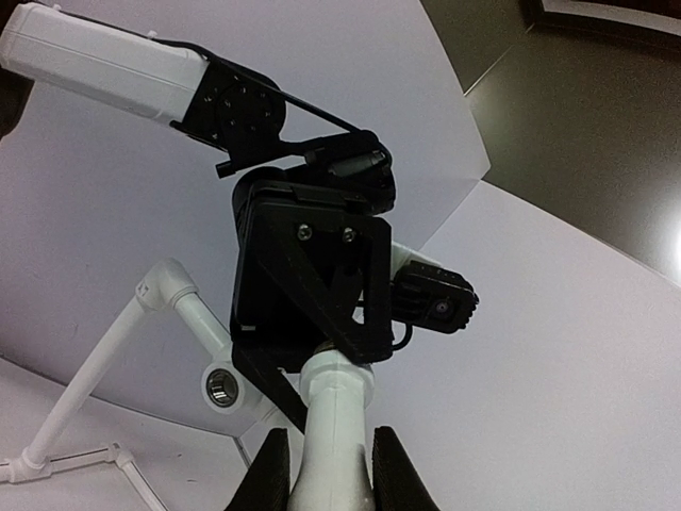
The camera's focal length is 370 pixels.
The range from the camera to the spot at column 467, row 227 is 0.84 metres.
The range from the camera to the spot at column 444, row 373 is 0.70 metres.
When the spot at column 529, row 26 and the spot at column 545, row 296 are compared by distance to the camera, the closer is the spot at column 545, row 296.
